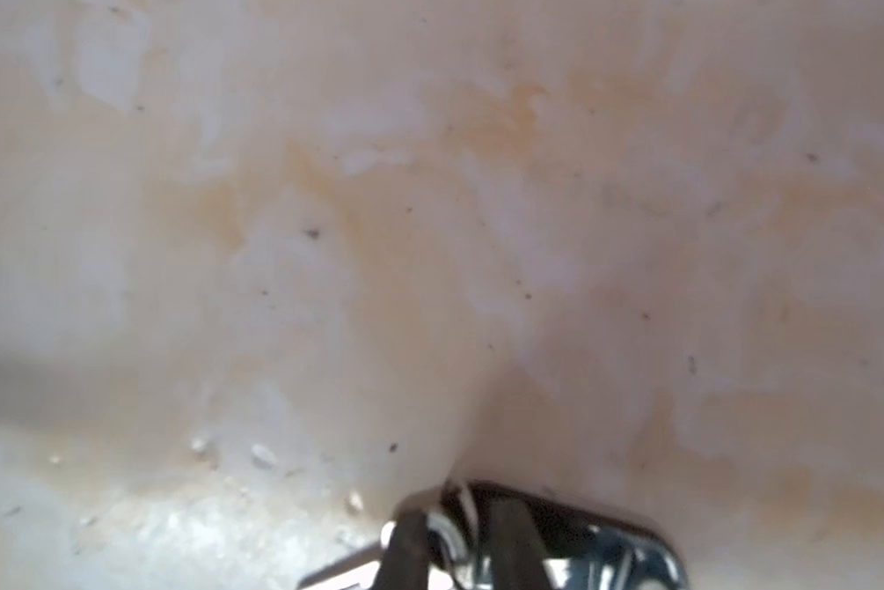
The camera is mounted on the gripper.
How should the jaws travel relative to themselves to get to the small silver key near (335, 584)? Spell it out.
left one inch, down one inch, forward zero inches
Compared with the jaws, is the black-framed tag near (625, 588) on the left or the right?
right
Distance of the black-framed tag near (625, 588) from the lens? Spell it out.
four inches
